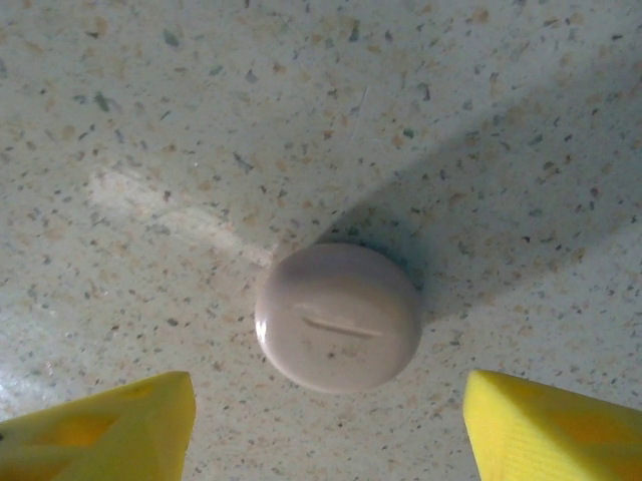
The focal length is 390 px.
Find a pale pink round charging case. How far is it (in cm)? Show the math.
Location: (337, 318)
Edge pixels: (255, 317), (420, 317)
Size in pixels = 420 - 255 = 165 px
Actual size: about 4.7 cm
Distance from the camera = focal length * actual size / size in pixels = 390 * 4.7 / 165 = 11.1 cm
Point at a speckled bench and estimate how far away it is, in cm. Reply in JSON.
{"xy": [150, 120], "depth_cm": 10.6}
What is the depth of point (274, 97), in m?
0.100
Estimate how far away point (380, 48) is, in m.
0.093
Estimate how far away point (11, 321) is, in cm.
14.6
